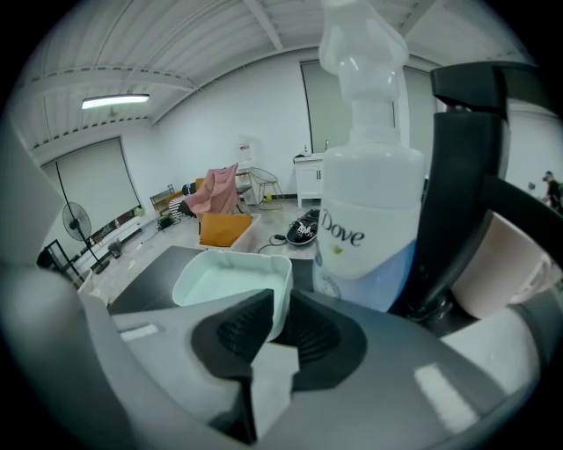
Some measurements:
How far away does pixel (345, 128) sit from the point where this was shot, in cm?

Roughly 192.4 centimetres.

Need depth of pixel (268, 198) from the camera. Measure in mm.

Roughly 2695 millimetres.

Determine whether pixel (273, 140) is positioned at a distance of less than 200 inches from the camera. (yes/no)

Yes.

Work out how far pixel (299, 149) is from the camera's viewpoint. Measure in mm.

Roughly 2200 millimetres.

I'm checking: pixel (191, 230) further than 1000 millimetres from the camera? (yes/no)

Yes.

